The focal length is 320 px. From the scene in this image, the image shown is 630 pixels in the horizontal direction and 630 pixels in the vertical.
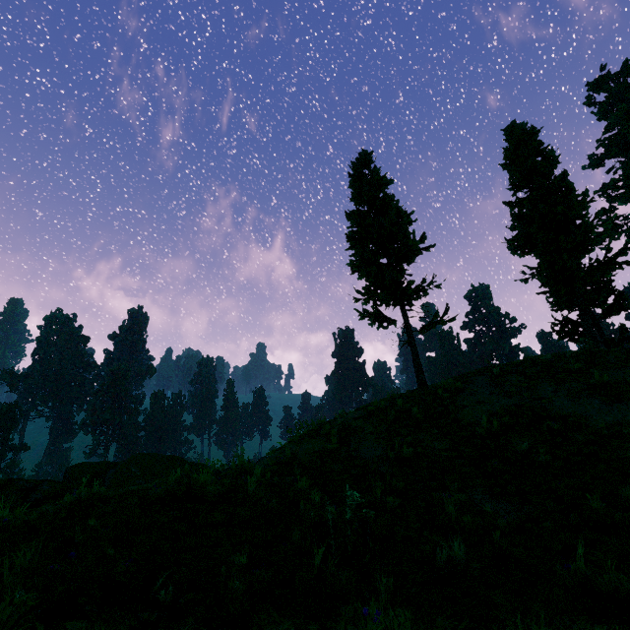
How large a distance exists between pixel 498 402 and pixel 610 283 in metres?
20.7

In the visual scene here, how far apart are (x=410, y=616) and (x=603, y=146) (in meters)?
71.9

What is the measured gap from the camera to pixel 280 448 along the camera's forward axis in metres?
12.1

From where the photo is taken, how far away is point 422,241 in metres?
18.5

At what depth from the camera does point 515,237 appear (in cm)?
1966

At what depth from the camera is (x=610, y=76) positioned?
52.9 metres

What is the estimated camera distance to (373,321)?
1862 cm

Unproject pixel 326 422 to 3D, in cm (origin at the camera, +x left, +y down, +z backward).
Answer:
(-48, 457, -1335)

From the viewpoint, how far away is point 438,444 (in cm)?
904

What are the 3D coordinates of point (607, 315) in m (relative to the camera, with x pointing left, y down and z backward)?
(-20.63, 0.03, -22.19)

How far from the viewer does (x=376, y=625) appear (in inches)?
79.6

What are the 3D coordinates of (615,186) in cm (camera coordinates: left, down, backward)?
(-4236, -1810, -4438)

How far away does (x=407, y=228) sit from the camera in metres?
17.3

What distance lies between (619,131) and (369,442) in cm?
6989

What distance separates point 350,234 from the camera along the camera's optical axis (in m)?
19.5
